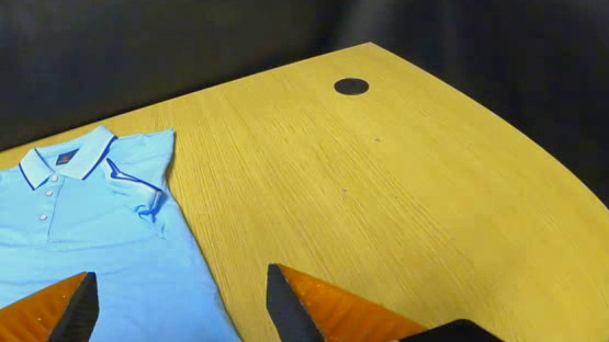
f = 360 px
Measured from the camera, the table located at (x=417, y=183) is 37.7 centimeters away.
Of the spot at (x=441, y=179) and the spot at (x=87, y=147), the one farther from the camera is the spot at (x=87, y=147).
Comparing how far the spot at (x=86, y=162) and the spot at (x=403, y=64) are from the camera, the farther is the spot at (x=403, y=64).
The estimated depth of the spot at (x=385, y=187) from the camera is 37.5 centimeters.
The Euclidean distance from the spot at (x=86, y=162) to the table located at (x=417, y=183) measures 44.0 centimeters.
